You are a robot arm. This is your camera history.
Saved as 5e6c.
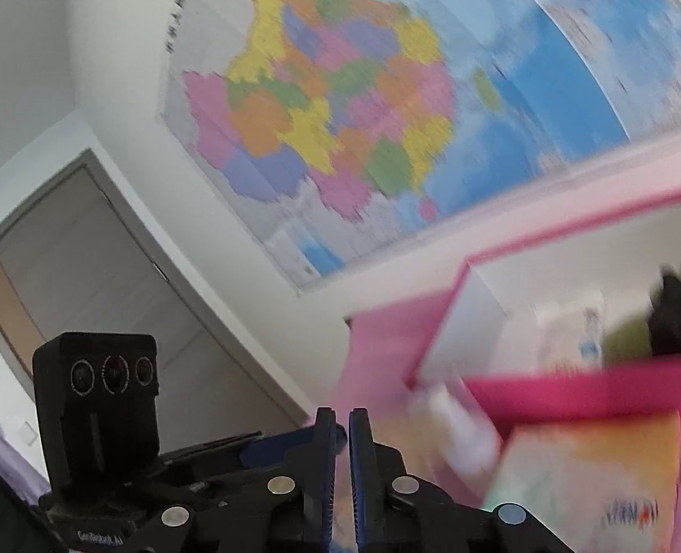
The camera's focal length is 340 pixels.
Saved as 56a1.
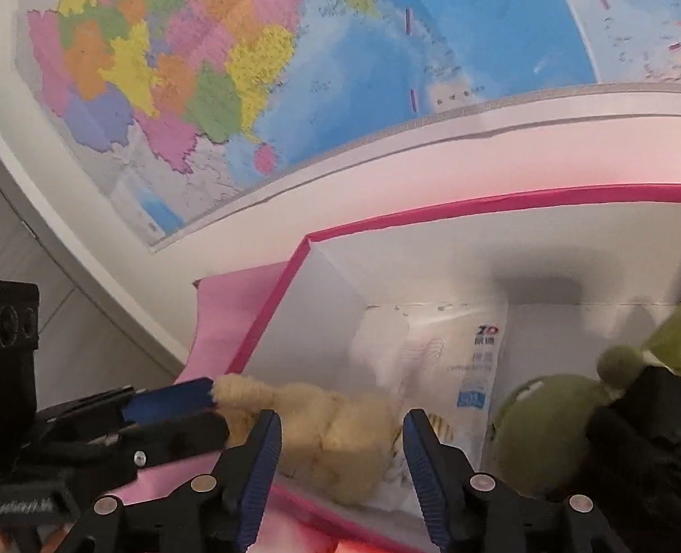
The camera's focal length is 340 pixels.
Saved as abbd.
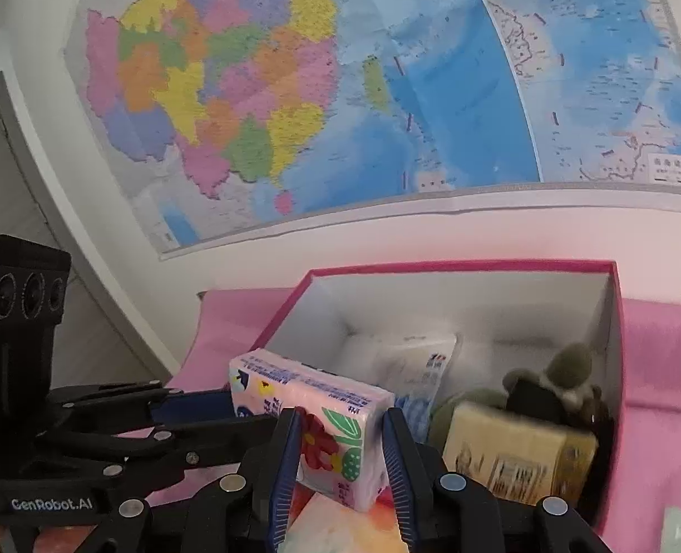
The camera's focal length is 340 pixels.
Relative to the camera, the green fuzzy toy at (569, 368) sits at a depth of 0.16 meters.
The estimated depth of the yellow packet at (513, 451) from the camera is 0.12 meters.
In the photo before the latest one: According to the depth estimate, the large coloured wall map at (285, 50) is 0.21 meters from the camera.
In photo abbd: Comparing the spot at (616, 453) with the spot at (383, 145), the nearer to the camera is the spot at (616, 453).
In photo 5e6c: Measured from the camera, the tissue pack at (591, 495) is 0.12 meters away.
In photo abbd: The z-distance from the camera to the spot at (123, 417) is 0.14 meters.
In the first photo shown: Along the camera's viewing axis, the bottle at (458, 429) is 0.20 meters out.
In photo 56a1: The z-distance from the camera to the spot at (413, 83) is 0.19 meters.
